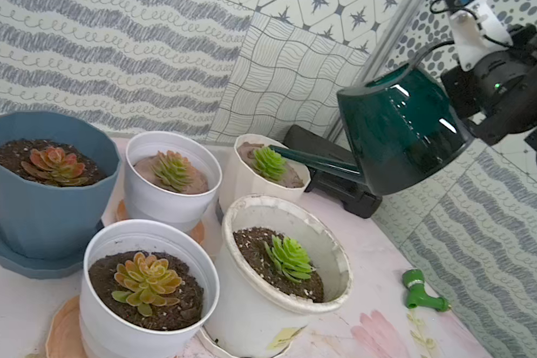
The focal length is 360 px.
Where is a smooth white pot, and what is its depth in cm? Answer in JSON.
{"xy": [127, 350], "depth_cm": 31.4}
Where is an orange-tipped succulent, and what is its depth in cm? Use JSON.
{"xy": [144, 274], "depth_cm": 34.1}
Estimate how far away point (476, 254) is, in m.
0.78
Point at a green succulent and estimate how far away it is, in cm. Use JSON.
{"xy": [289, 256], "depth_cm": 43.7}
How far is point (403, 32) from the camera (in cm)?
87.9
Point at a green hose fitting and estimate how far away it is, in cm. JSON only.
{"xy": [418, 299], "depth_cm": 69.6}
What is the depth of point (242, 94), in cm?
80.6
